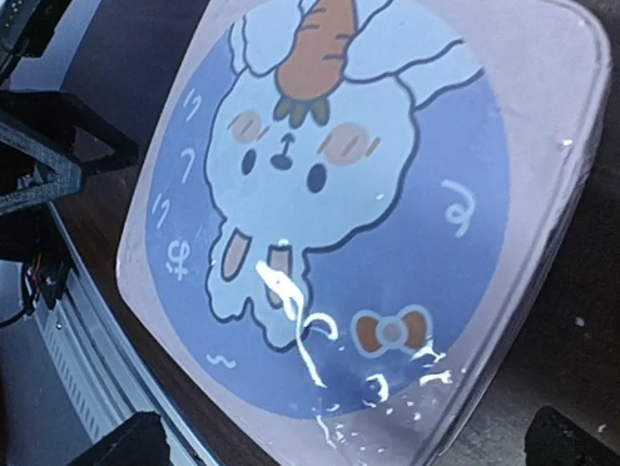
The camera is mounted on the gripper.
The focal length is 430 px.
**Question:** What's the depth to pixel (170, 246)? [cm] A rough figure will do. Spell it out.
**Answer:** eighteen centimetres

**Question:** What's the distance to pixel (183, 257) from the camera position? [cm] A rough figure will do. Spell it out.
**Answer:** eighteen centimetres

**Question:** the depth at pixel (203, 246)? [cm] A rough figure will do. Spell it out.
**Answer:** seventeen centimetres

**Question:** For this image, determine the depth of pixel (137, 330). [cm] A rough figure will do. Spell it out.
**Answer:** thirty centimetres

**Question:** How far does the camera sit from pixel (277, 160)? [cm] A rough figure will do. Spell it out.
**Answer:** fifteen centimetres

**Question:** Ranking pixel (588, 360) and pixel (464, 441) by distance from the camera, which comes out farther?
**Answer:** pixel (464, 441)

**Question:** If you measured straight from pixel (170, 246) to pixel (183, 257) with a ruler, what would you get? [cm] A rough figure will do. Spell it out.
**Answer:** one centimetre

